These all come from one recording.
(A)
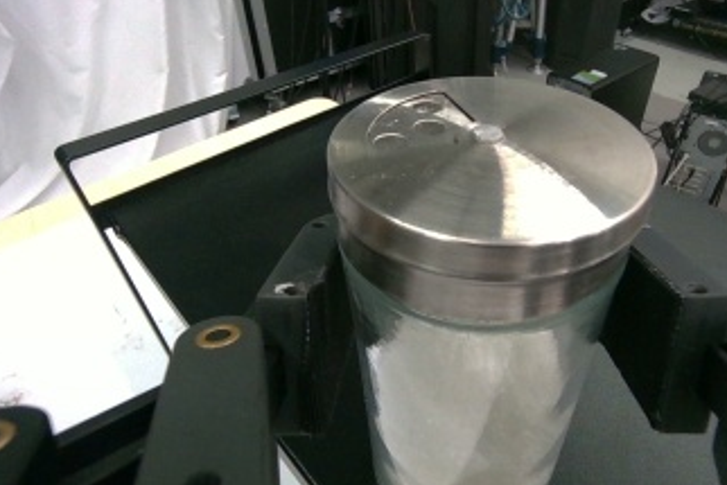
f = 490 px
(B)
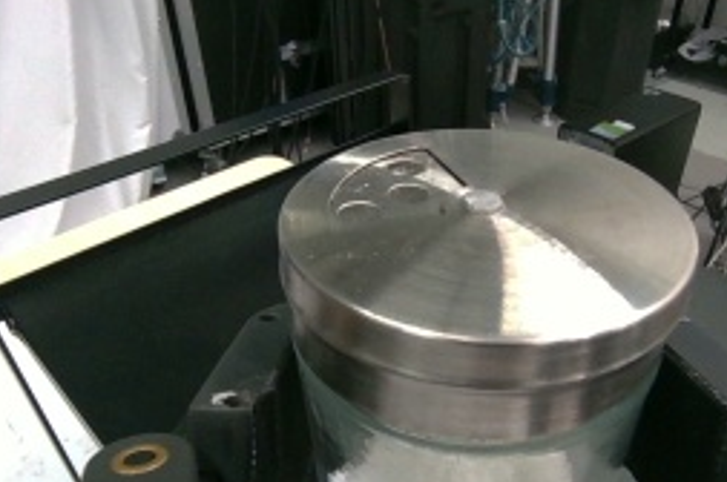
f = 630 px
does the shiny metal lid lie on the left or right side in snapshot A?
right
